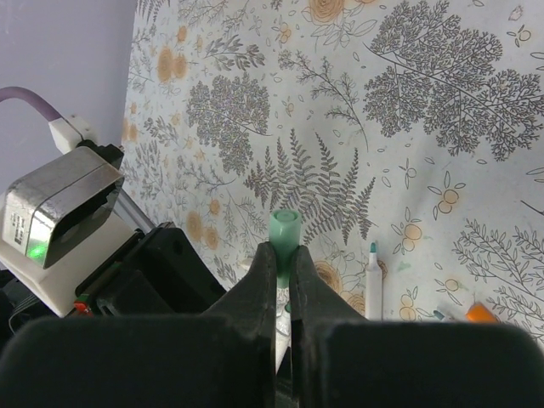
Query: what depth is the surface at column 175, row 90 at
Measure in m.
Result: The camera is 0.485 metres from the surface at column 175, row 90.
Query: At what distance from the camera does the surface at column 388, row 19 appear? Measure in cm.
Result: I'd estimate 25.7 centimetres.
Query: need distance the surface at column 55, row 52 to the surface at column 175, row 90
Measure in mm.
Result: I get 219 millimetres.
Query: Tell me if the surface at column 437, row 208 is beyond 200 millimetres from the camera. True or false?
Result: true
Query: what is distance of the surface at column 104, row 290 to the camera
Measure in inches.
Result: I'd say 6.9 inches.
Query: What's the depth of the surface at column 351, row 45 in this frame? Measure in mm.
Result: 281 millimetres, roughly.
